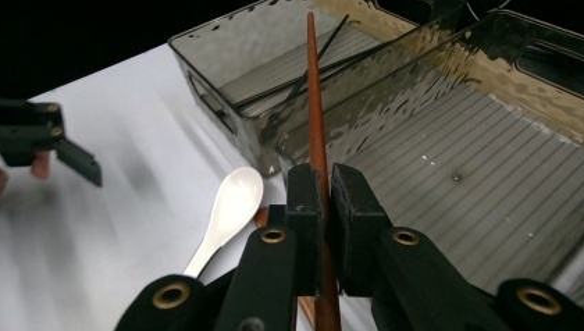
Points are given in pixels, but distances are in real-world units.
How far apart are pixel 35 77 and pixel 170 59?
0.615 feet

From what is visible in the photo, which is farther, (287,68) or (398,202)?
(287,68)

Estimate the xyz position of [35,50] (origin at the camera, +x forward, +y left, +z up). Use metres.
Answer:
(0.404, 0.346, 0.155)

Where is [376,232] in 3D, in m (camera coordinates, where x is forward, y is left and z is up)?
(0.072, -0.020, -0.016)

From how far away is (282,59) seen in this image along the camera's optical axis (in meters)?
0.385

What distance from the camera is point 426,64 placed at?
258 millimetres

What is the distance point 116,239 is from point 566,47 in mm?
415

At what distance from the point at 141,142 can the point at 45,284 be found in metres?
0.149

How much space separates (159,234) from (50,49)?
347 mm

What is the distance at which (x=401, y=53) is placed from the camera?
28.0cm

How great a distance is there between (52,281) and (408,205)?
0.953 ft

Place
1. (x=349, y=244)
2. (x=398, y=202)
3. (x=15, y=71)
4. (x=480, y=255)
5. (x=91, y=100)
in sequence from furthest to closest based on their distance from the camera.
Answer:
(x=15, y=71), (x=91, y=100), (x=398, y=202), (x=480, y=255), (x=349, y=244)

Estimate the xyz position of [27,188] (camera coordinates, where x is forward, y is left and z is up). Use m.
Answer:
(0.297, 0.262, -0.023)

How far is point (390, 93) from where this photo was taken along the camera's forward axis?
0.252m

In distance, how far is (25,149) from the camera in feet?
0.720

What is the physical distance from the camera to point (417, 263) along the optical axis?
6.0cm

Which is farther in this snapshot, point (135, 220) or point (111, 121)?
point (111, 121)

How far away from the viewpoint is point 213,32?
0.319 m

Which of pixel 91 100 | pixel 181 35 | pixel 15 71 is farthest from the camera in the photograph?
pixel 15 71

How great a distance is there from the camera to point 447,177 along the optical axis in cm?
25.9

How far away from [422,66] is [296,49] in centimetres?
18.8

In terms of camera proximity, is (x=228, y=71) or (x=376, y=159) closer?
(x=376, y=159)

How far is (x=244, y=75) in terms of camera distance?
0.373 meters
